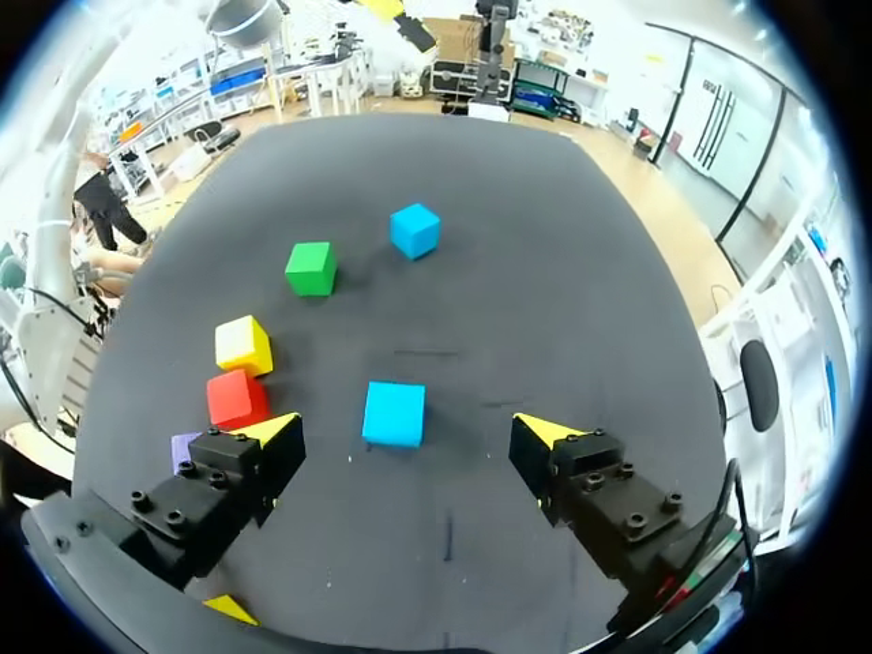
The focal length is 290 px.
Is the width of the blue cube at x=395, y=405 small enough for fingers that open to 6 cm?
a. No
b. Yes
b
Toward the green cube at x=309, y=271, how far does the red cube at x=235, y=394 need to go in each camera direction: left/right, up/down, forward/back?
a. right by 3 cm, down by 8 cm, forward by 5 cm
b. left by 3 cm, down by 8 cm, forward by 5 cm
c. right by 3 cm, up by 8 cm, forward by 5 cm
d. left by 3 cm, up by 8 cm, forward by 5 cm
c
To end up at the blue cube at x=395, y=405, should the red cube at x=235, y=394 be nudged left or right?
a. left
b. right
b
From the camera's view, does the yellow cube at x=240, y=339 sit to the right or to the left of the blue cube at x=395, y=405?
a. left
b. right
a
To reach the green cube at x=309, y=271 in this image, which way should the blue cube at x=395, y=405 go vertically?
a. down
b. up
b
